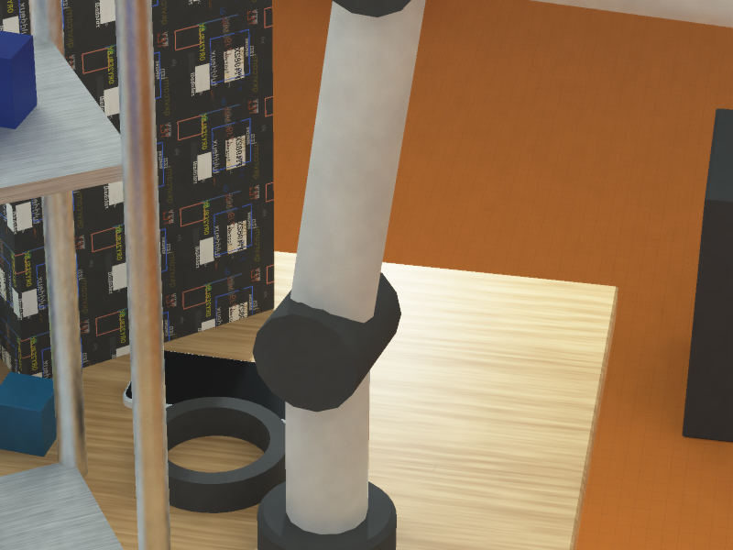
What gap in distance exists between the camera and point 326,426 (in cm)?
155.5

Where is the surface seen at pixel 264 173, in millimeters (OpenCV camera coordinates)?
(-74, -73, 1824)

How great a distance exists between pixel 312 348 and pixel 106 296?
1.071ft

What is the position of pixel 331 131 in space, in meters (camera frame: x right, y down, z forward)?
(-0.020, -0.082, 1.446)

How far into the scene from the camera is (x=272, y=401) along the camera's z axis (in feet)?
5.814

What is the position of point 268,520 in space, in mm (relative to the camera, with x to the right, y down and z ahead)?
(-63, 157, 1611)

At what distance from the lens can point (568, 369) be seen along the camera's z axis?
182.5 cm

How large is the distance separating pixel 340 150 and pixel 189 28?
0.317m

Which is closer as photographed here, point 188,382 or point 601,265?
point 188,382

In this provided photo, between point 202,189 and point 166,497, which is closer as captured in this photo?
point 166,497

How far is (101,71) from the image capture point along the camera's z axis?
1.707 metres

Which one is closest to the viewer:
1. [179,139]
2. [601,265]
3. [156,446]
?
[156,446]

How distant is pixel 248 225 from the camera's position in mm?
1839

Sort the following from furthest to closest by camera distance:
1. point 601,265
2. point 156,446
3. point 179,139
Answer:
point 601,265 → point 179,139 → point 156,446

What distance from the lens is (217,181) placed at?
1.805 meters

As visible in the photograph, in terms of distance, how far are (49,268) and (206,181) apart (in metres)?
0.212

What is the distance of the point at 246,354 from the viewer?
72.34 inches

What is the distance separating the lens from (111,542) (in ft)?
5.345

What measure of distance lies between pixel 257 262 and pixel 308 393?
1.122 feet

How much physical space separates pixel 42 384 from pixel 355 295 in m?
0.319

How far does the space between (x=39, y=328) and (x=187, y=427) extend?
0.134m

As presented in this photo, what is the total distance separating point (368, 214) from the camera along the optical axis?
147.3 centimetres
